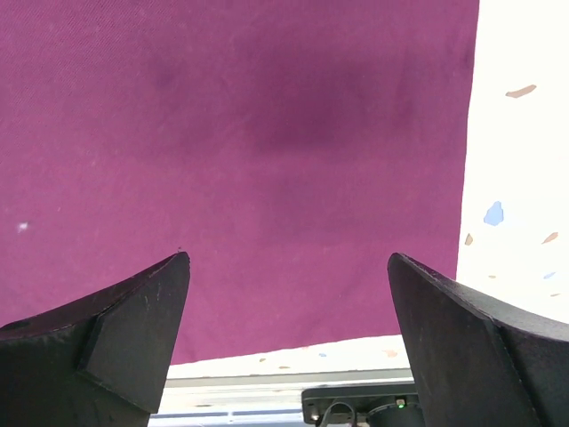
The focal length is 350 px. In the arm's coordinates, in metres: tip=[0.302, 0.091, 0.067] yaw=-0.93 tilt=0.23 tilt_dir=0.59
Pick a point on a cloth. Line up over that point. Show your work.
Cloth: pixel (277, 140)
Going straight down, the gripper lands at: (288, 187)
Gap right in the picture ≈ -0.004 m
Gap up in the picture ≈ 0.029 m
Picture right, in the arm's axes = (cos(yaw), sin(yaw)) = (cos(-0.93), sin(-0.93)) = (0.598, -0.802)
Picture up, in the arm's axes = (-sin(yaw), cos(yaw)) = (0.802, 0.598)
Move = gap right × picture right + gap up × picture up = -0.004 × (0.598, -0.802) + 0.029 × (0.802, 0.598) = (0.021, 0.021) m
Target = tip + move = (0.302, 0.091) + (0.021, 0.021) = (0.323, 0.112) m
Length of the move = √(0.021² + 0.021²) = 0.030 m
Already lined up (within 0.02 m)? 0.030 ≥ 0.02, so no
